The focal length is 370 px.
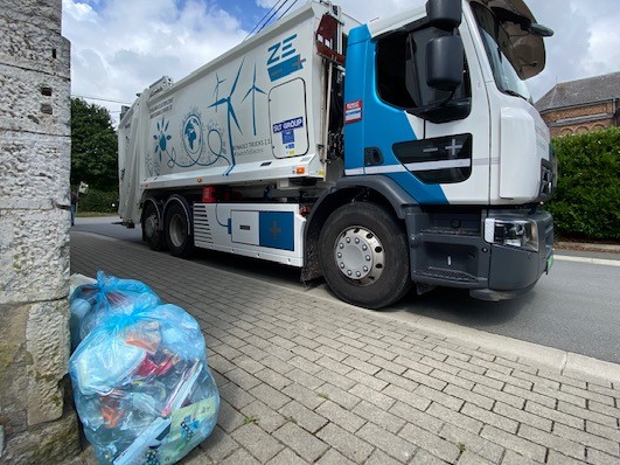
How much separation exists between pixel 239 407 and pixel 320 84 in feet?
10.9

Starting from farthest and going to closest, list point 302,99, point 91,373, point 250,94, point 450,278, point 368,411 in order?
point 250,94, point 302,99, point 450,278, point 368,411, point 91,373

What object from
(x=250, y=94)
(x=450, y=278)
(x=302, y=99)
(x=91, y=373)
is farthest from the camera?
(x=250, y=94)

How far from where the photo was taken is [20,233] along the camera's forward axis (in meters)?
1.51

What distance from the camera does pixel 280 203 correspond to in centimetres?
463

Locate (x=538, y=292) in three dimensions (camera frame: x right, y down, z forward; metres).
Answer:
(2.82, 0.73, 4.51)

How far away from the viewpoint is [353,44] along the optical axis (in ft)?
12.3

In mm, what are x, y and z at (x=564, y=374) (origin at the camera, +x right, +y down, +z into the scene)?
(1715, 950, 2484)

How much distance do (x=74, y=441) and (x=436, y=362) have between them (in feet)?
6.99

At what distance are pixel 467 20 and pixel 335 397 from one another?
3.11m

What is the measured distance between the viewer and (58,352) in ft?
5.38

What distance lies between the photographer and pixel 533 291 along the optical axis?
4522mm

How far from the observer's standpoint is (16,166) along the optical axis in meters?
1.49

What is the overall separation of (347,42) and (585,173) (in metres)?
7.64

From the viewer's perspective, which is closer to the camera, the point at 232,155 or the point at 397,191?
the point at 397,191

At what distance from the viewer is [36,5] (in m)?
1.49

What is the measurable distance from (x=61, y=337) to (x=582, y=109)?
45.4m

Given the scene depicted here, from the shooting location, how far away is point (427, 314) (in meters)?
3.70

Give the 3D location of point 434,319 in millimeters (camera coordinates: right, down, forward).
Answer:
(1206, 830, 3559)

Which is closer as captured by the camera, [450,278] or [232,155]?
[450,278]

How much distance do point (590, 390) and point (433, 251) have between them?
1418 millimetres

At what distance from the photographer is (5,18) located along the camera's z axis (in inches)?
56.3

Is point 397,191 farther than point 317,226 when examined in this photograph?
No
